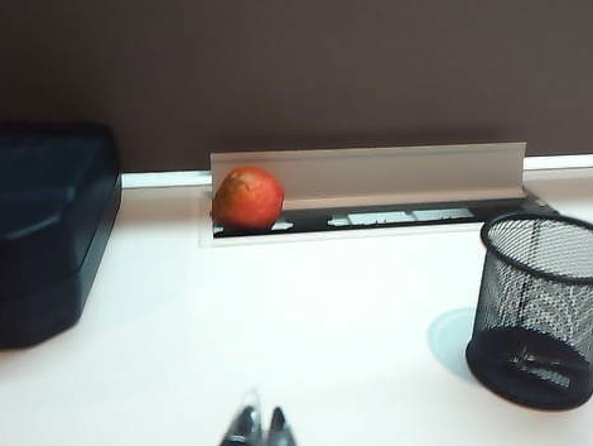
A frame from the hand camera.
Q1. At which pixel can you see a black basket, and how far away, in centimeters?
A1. column 551, row 306, 32.8 centimeters

